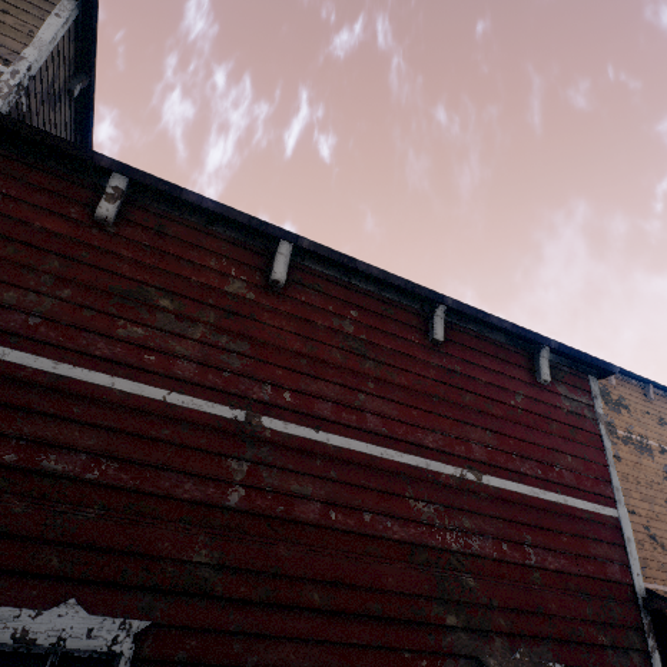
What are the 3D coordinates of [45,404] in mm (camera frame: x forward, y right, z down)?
(3424, -2230, 553)

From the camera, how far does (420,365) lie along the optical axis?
5441mm

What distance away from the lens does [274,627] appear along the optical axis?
3444 mm

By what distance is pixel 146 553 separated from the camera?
129 inches

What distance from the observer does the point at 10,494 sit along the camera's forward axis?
121 inches

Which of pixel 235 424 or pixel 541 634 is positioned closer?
pixel 235 424

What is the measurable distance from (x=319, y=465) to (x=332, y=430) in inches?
15.5

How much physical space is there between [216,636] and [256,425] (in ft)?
5.44

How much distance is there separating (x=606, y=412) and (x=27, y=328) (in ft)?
47.7

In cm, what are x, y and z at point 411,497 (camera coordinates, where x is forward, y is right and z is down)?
(455, 77, 165)

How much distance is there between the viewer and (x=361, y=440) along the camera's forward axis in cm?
459

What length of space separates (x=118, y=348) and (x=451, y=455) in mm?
3584

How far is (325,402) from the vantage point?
461 cm

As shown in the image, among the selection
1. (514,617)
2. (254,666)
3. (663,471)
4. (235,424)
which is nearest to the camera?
(254,666)

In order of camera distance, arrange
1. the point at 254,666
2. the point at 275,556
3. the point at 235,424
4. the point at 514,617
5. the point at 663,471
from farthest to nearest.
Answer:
the point at 663,471, the point at 514,617, the point at 235,424, the point at 275,556, the point at 254,666

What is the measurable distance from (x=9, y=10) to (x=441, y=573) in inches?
345

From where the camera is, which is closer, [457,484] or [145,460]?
[145,460]

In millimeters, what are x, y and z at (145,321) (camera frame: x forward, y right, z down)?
(4104, -1716, -102)

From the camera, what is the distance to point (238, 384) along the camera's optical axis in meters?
4.25

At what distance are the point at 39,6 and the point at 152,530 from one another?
737 cm

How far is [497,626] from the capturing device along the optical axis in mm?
4339

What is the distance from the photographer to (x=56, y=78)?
6.97 m

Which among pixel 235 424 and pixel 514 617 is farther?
pixel 514 617
